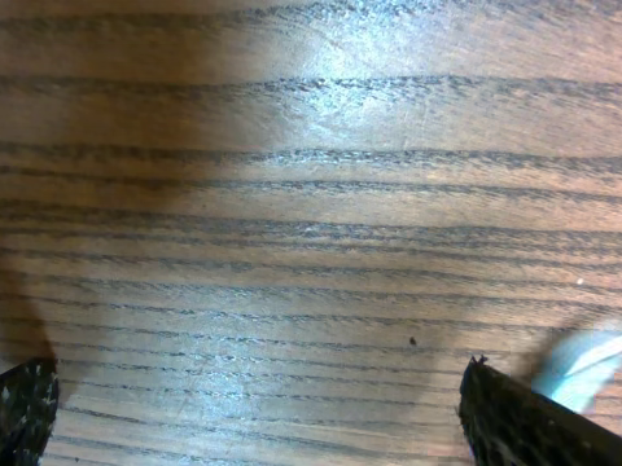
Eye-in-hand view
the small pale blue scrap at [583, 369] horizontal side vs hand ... Right
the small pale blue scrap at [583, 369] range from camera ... 114 mm
